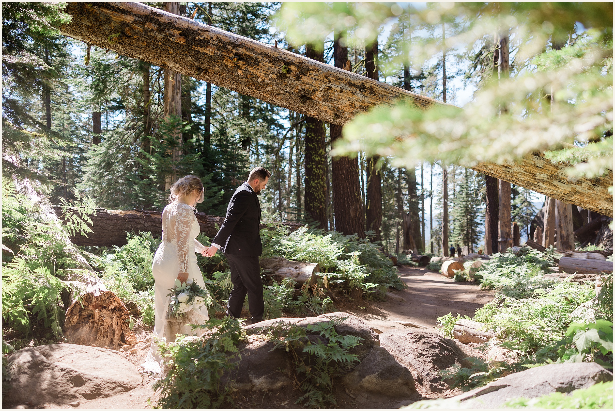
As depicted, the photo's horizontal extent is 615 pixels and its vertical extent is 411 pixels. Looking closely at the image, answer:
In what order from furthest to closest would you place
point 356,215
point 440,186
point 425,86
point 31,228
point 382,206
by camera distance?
1. point 440,186
2. point 382,206
3. point 425,86
4. point 356,215
5. point 31,228

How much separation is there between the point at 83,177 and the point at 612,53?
16.1 m

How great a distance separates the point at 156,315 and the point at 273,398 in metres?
1.93

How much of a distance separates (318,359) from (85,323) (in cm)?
323

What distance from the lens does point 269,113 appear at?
55.6ft

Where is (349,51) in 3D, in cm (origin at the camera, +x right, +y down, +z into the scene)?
(216, -799, 1809)

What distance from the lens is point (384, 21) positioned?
86.2 inches

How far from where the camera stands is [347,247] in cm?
915

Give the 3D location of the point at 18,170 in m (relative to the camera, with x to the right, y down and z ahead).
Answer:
(-3.40, -0.42, 4.10)

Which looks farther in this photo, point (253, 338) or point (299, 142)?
point (299, 142)

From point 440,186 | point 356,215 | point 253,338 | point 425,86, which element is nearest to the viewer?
point 253,338

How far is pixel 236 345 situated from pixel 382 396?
1.52m

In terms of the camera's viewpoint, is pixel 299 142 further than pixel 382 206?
No

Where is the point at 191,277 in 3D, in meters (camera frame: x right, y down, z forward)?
(-1.43, 0.88, 4.28)

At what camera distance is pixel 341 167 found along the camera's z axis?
11922 millimetres

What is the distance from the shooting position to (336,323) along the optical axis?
12.9 feet

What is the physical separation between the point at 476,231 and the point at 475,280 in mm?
31802

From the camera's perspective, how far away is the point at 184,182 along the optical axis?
430 cm

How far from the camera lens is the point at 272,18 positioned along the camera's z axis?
109 inches

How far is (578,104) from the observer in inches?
76.4

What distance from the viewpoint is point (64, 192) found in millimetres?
19234

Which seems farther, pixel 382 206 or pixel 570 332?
pixel 382 206

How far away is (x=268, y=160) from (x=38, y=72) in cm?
1540
